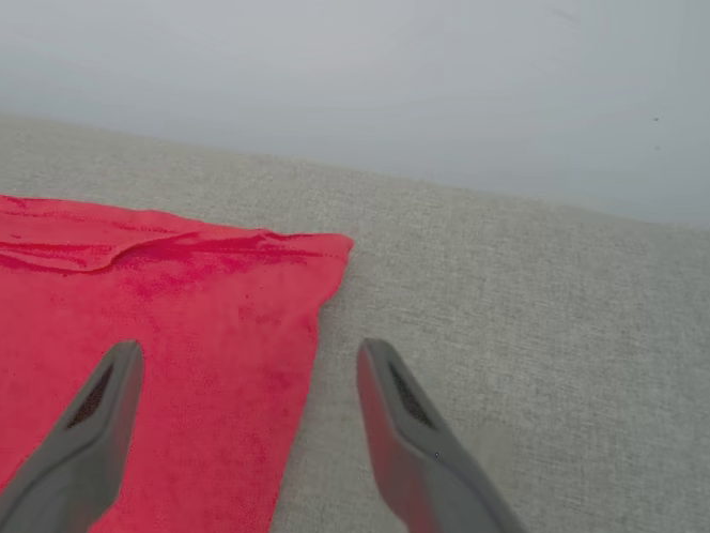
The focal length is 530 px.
[request] Which is the more distant of the point at 520,155 and the point at 471,392?
[reply] point at 520,155
[request] State how much farther from the camera the point at 448,174 is than the point at 649,95. [centimeters] Just the number.
[reply] 8.2
[request] Pick the nearer of the point at 200,383 and the point at 447,60.
[reply] point at 200,383
[request] How much distance separates the camera from the point at 485,448 in centimeters? Just the number.
[reply] 23.9
[request] Measure the point at 471,392 to the point at 200,383, straight line. [centimeters] Just the number.
[reply] 12.1
[request] Distance, the point at 520,155 to the point at 448,174 in centimeters? Just the number.
[reply] 5.5
[request] Please compute the straight-line distance between the point at 485,448 and the point at 447,60. [centimeters] Just the number.
[reply] 25.4
